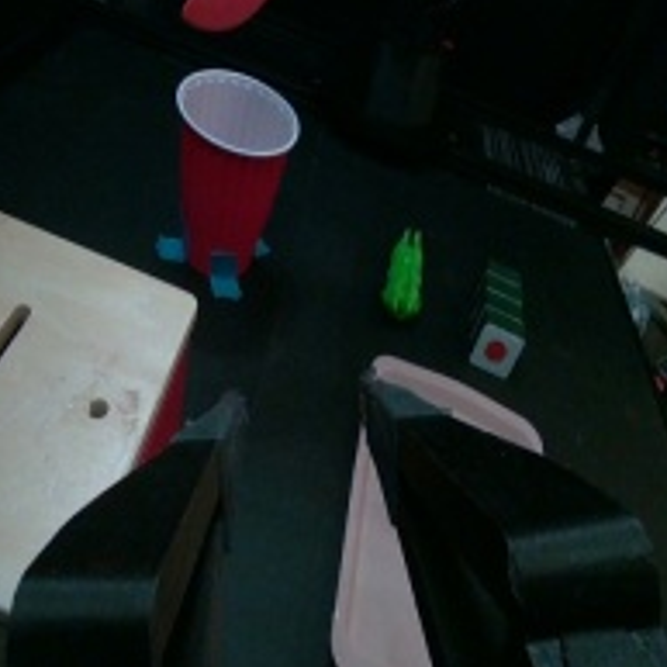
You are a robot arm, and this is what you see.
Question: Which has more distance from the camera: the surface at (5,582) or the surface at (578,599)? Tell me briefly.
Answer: Probably the surface at (5,582).

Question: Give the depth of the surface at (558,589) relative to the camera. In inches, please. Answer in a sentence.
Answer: It's roughly 2.9 inches from the lens.

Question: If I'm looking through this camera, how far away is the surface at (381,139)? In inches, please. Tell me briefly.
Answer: Close to 31.7 inches.

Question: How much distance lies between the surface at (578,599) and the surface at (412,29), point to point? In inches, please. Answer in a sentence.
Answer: I get 31.7 inches.

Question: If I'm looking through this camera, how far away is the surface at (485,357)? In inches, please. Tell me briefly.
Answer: Close to 22.8 inches.

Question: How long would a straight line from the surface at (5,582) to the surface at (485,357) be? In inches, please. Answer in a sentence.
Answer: The distance is about 18.8 inches.

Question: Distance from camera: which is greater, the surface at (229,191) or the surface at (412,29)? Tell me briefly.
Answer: Probably the surface at (412,29).

